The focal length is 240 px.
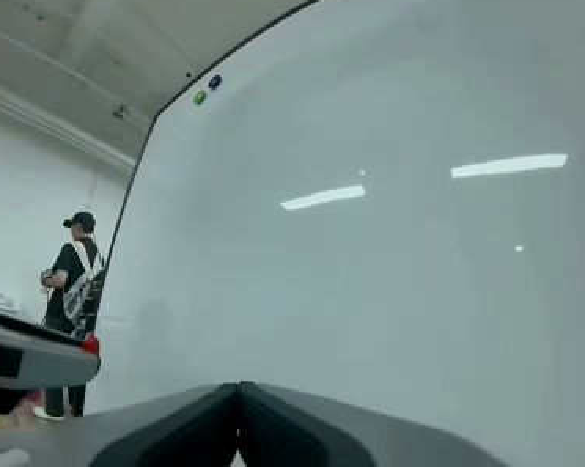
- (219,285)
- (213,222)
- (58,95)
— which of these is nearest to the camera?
(219,285)

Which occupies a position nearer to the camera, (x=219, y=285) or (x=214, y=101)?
(x=219, y=285)

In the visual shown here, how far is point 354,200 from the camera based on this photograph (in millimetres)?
175

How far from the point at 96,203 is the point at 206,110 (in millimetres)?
3145

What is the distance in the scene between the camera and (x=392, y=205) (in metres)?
0.16

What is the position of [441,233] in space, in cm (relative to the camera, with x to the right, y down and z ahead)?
(8.9, -0.2, 13.8)

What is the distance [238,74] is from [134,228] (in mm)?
337

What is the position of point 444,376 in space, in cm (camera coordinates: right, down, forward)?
(8.5, 7.2, 10.9)

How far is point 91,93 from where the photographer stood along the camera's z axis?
1.98 metres

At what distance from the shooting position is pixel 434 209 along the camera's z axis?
0.473 feet

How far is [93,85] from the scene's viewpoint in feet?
5.63

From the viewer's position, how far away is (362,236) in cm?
16.3

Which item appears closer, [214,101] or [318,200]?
[318,200]

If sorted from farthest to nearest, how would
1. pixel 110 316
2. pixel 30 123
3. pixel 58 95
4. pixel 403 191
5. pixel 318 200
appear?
1. pixel 58 95
2. pixel 30 123
3. pixel 110 316
4. pixel 318 200
5. pixel 403 191

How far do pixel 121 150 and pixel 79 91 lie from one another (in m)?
0.92

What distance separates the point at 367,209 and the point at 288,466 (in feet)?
0.50

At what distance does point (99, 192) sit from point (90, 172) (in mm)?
306

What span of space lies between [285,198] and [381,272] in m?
0.10

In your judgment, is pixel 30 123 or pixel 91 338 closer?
pixel 91 338

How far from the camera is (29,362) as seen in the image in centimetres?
7.0

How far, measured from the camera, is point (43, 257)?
1.79 metres

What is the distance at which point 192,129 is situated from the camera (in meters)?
0.38

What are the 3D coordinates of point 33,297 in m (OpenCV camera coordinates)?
(-2.886, 0.667, 1.632)
